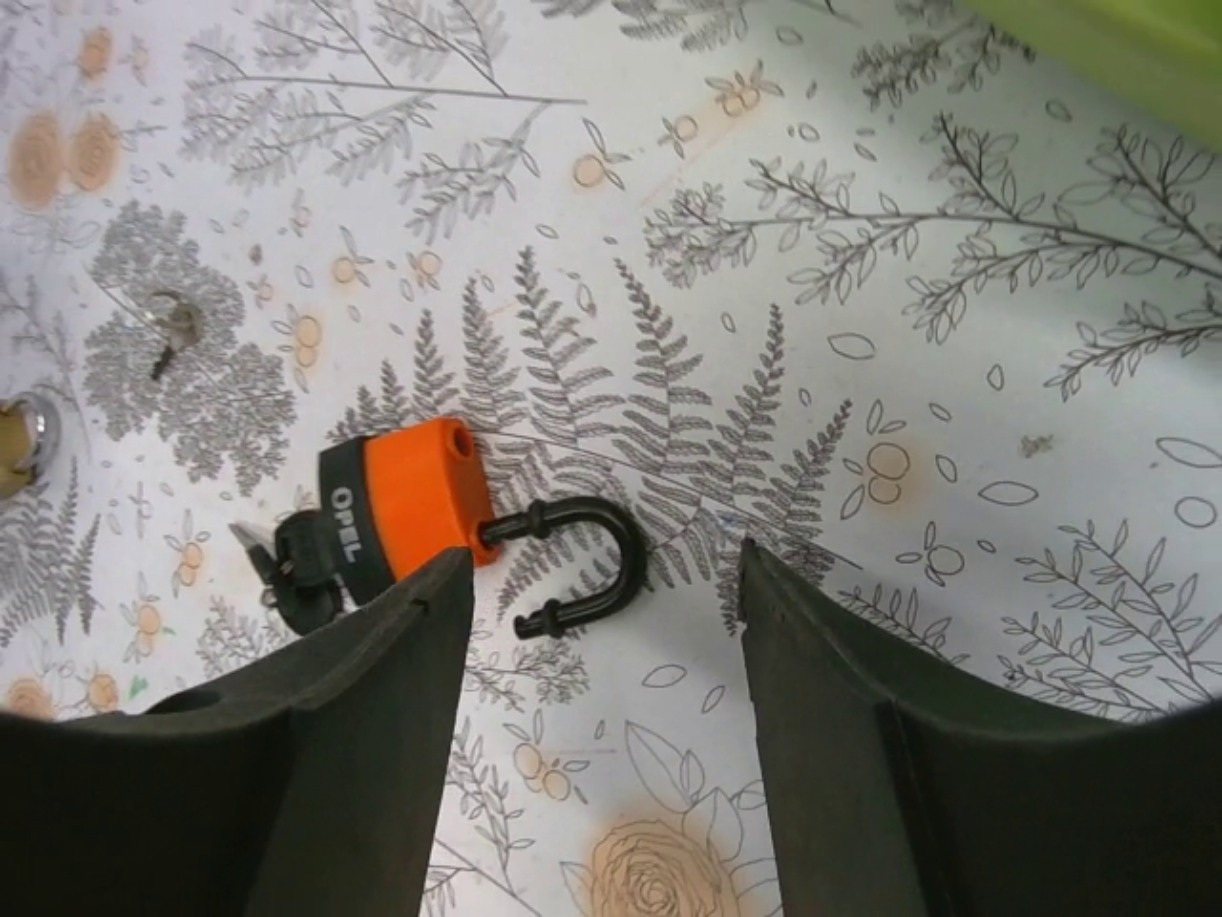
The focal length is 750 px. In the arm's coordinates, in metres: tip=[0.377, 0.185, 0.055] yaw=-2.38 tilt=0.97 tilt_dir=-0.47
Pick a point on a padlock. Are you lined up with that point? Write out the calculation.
Padlock: at (405, 495)
Spot straight below the gripper: (680, 547)
Gap right in the picture ≈ -0.068 m
Gap up in the picture ≈ 0.013 m
Picture right, in the arm's axes = (cos(yaw), sin(yaw)) = (cos(-2.38), sin(-2.38)) = (-0.724, -0.690)
Picture up, in the arm's axes = (-sin(yaw), cos(yaw)) = (0.690, -0.724)
Move = gap right * picture right + gap up * picture up = -0.068 * (-0.724, -0.690) + 0.013 * (0.690, -0.724) = (0.058, 0.038) m
Target = tip + move = (0.377, 0.185) + (0.058, 0.038) = (0.435, 0.223) m
Length of the move = sqrt(0.058^2 + 0.038^2) = 0.069 m
Lined up (within 0.02 m)? 0.069 >= 0.02, so no
